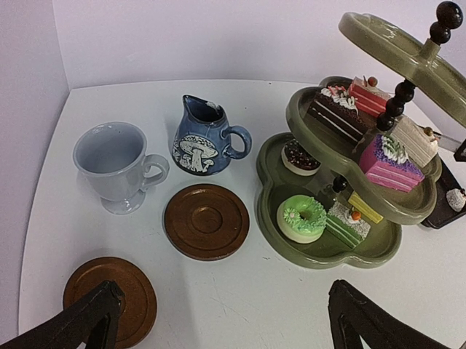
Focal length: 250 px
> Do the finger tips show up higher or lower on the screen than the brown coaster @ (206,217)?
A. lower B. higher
A
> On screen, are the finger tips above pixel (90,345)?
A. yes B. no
A
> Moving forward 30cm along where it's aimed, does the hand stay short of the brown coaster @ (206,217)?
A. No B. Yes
A
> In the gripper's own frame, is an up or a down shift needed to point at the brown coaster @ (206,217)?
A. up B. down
B
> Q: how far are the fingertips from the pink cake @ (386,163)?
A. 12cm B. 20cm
B
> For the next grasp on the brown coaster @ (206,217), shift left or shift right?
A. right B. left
B
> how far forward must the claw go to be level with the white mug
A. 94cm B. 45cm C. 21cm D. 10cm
C
